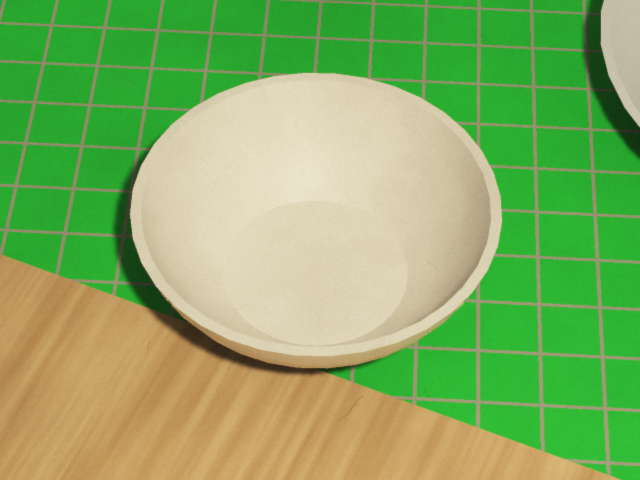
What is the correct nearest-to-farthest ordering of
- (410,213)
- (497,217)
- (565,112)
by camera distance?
1. (497,217)
2. (410,213)
3. (565,112)

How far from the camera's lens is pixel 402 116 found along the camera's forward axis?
523 mm

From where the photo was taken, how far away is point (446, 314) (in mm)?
470

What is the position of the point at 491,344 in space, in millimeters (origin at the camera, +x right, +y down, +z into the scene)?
(49, 30, 506)

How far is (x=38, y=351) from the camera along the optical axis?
1.647ft

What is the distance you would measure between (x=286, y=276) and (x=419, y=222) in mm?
43

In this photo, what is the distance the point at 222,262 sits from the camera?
20.37 inches

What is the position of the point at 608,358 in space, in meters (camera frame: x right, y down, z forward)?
(0.082, 0.034, 0.503)

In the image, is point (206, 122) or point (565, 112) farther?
point (565, 112)

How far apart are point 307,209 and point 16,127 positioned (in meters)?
0.099

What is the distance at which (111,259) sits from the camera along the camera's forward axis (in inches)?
20.64

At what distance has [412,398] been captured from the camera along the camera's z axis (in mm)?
494

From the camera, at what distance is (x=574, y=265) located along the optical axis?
1.720ft

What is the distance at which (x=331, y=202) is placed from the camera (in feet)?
1.748

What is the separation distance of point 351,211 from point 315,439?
0.079m

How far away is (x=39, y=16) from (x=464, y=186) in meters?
0.167

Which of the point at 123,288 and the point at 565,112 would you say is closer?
the point at 123,288
